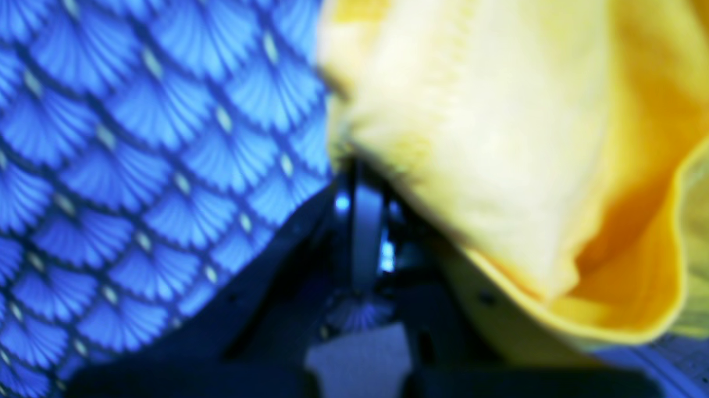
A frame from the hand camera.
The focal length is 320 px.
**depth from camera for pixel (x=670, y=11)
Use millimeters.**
119 mm

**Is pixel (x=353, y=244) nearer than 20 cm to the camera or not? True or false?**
True

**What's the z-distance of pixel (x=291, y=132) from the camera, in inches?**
4.8 in

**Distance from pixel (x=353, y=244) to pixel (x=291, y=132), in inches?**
2.0 in

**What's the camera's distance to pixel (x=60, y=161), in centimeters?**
11.5 cm

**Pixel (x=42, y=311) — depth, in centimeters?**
13.1 cm

